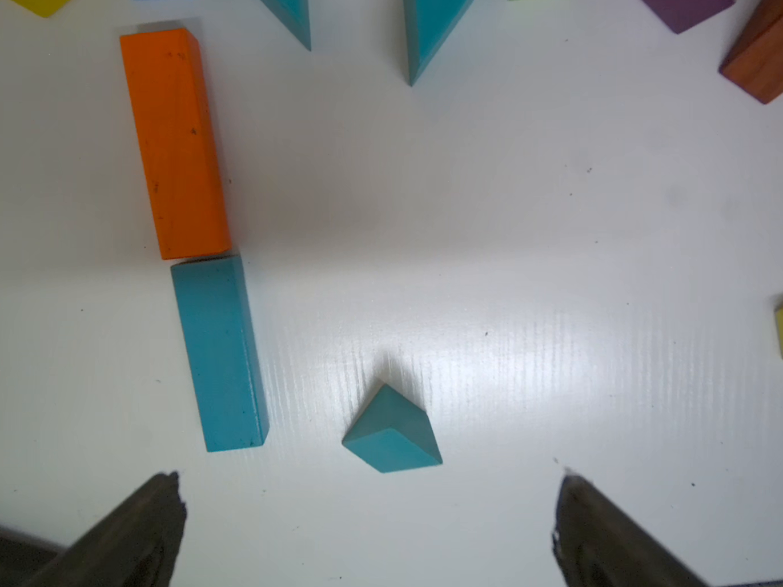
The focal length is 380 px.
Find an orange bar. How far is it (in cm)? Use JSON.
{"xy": [165, 78], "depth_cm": 16.2}
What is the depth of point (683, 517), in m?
0.22
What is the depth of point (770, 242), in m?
0.19
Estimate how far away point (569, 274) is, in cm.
19.1
